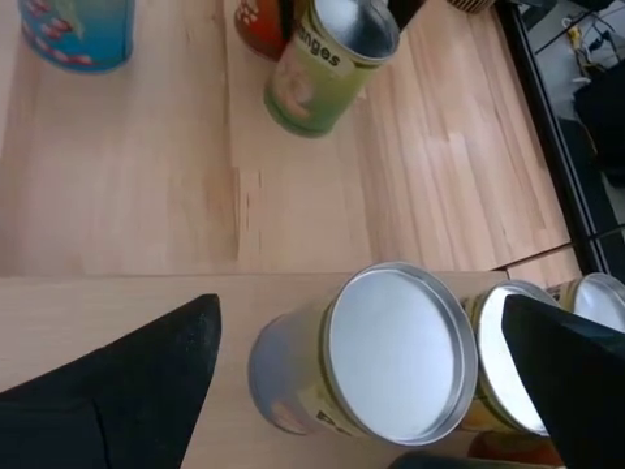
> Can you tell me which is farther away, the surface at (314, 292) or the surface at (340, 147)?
Of the surface at (314, 292) and the surface at (340, 147), the more distant from the viewpoint is the surface at (340, 147).
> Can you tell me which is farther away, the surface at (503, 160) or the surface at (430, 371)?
Of the surface at (503, 160) and the surface at (430, 371), the more distant from the viewpoint is the surface at (503, 160).
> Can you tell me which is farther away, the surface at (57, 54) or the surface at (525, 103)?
Of the surface at (57, 54) and the surface at (525, 103), the more distant from the viewpoint is the surface at (525, 103).
